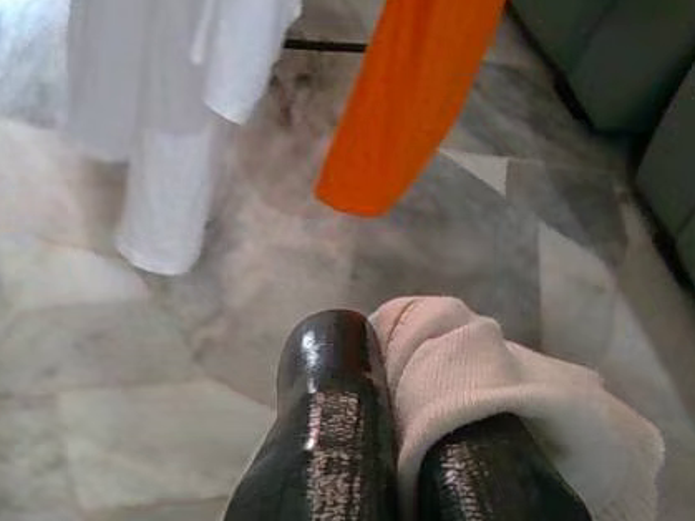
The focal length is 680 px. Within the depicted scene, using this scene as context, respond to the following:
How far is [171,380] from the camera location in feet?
2.640

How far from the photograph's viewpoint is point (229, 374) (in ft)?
2.707

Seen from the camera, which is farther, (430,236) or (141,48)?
(430,236)

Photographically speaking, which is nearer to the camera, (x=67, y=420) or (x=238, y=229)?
(x=67, y=420)

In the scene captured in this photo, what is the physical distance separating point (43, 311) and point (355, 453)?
848 millimetres

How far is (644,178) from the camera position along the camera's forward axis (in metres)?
1.163

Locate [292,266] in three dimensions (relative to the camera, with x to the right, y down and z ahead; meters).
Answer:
(-0.076, 0.010, 0.942)

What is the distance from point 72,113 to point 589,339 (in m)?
0.766

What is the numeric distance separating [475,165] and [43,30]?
75.4 centimetres

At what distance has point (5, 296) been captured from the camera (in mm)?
820

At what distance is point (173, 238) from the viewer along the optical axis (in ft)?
2.741

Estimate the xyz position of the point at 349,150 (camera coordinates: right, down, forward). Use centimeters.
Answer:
(0.2, -13.4, 83.7)

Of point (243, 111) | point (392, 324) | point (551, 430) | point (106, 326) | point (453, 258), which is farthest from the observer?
point (453, 258)

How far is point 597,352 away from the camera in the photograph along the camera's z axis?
0.977 m

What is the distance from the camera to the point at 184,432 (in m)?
0.771

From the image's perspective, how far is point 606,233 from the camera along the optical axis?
1152mm

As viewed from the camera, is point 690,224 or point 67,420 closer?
point 67,420

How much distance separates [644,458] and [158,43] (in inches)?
26.17

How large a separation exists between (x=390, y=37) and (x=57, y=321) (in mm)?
516

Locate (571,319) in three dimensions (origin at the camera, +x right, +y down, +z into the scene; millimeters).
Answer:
(336, 90, 1006)

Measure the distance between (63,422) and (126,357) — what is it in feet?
0.345

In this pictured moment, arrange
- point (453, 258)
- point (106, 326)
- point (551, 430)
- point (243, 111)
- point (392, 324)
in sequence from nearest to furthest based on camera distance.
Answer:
1. point (551, 430)
2. point (392, 324)
3. point (243, 111)
4. point (106, 326)
5. point (453, 258)

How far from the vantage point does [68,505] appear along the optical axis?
2.258 ft
